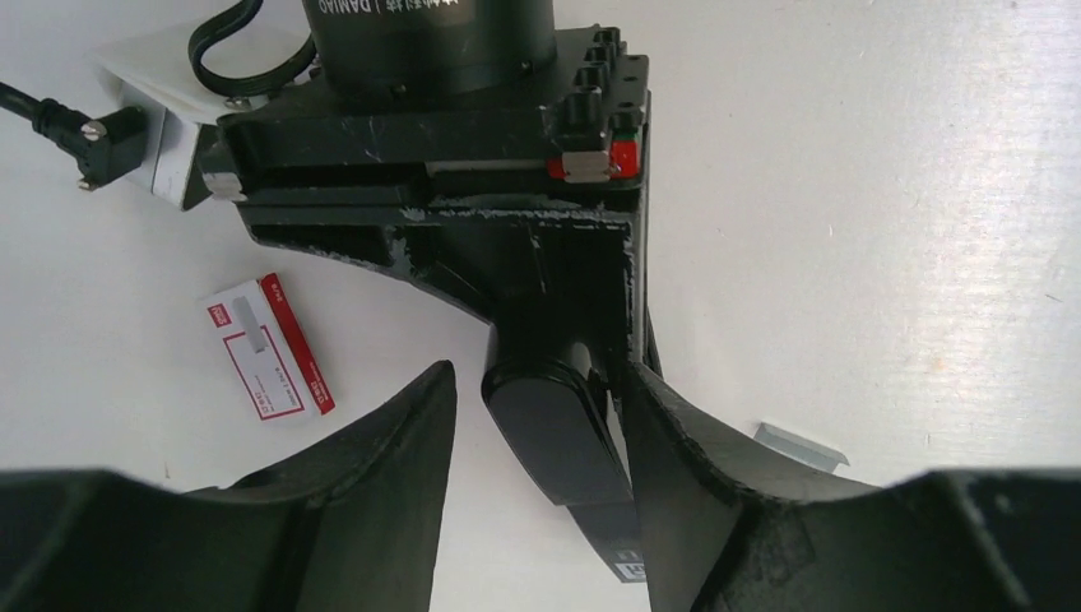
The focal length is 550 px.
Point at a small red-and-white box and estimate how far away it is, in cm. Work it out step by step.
Pixel: (253, 318)
Edge pixels: (238, 285), (297, 417)
Size in the image = √((297 - 238)² + (417 - 285)²) = 145 px
True size ≈ 6.4 cm
Distance = focal length × true size / size in the image = 550 × 6.4 / 145 = 24.3 cm
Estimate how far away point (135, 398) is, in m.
0.29
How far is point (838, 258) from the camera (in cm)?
19.8
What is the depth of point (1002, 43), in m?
0.17
